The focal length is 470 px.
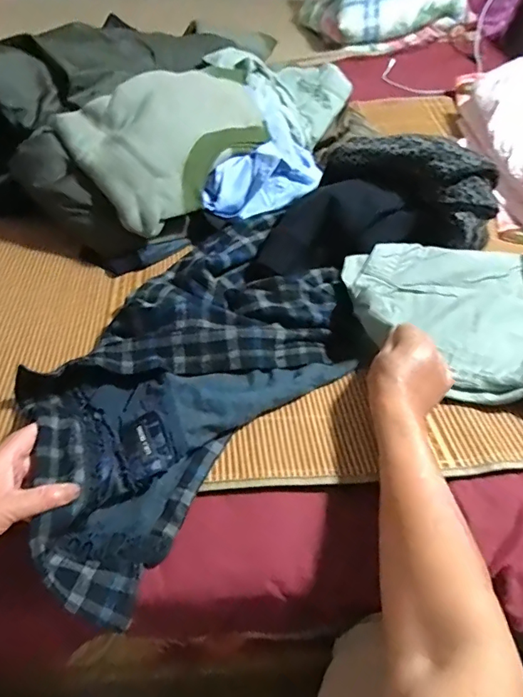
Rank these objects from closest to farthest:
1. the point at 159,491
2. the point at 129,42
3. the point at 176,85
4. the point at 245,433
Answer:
the point at 159,491 < the point at 245,433 < the point at 176,85 < the point at 129,42

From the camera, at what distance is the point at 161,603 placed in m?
0.444

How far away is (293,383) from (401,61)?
121.1cm

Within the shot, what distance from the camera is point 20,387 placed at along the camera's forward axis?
524 mm

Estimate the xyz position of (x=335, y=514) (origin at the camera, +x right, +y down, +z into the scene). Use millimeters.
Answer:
(73, 166, 490)

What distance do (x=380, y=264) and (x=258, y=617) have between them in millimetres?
454

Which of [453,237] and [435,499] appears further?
[453,237]

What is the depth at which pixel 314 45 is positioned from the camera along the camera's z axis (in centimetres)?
145.9

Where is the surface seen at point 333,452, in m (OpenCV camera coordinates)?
(0.077, 0.111, 0.526)

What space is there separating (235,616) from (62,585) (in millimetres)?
165

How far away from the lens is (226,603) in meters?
0.451

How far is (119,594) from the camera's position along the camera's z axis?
425 millimetres

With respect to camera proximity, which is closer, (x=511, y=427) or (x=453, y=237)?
(x=511, y=427)

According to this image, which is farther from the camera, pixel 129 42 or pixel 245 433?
pixel 129 42

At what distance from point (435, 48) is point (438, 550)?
4.779 feet

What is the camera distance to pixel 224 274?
691 mm

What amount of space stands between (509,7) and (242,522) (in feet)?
5.143

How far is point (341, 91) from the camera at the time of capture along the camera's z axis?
0.959 m

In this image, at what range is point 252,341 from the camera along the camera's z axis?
0.570 metres

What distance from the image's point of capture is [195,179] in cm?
70.2

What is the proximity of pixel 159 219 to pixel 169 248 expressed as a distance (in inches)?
2.65

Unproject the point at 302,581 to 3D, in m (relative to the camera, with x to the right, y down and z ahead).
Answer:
(0.038, 0.215, 0.455)

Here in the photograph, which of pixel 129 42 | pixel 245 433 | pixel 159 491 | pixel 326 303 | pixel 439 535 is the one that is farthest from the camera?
pixel 129 42
